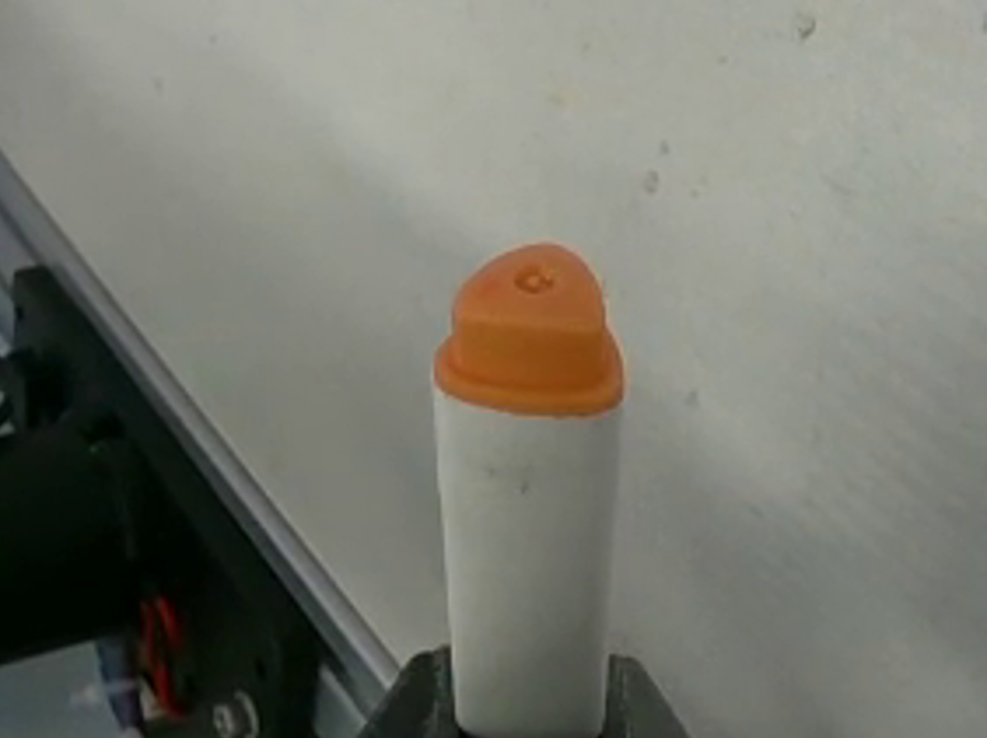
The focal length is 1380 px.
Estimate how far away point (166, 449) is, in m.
0.372
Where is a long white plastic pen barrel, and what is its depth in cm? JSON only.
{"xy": [530, 369], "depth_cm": 9.3}
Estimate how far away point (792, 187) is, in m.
0.177
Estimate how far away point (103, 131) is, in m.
0.387
